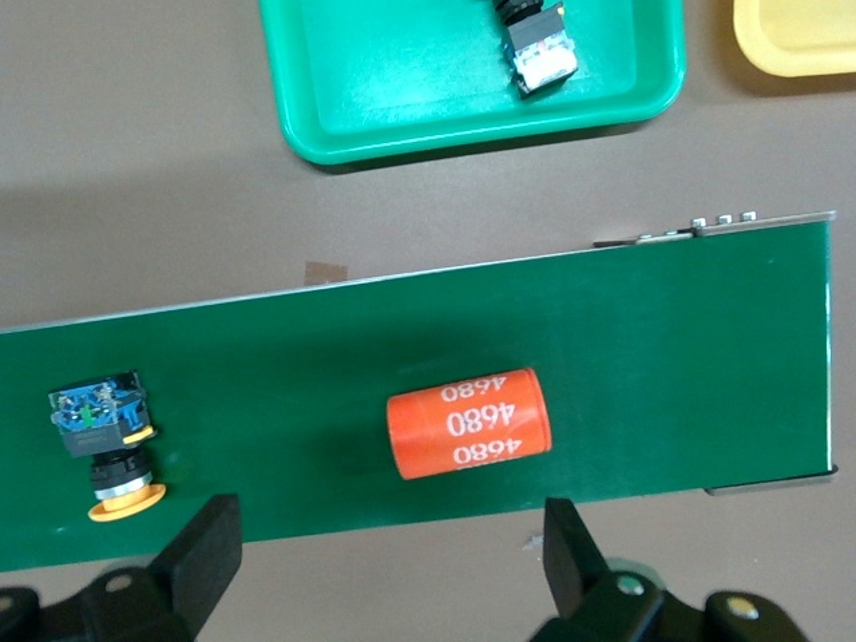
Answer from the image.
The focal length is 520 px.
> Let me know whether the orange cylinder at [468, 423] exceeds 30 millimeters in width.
Yes
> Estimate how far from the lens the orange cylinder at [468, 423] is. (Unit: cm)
Approximately 24.5 centimeters
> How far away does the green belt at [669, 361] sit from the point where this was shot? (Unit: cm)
Approximately 29.5 centimeters
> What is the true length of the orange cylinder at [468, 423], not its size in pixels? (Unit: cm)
Approximately 7.6 centimeters
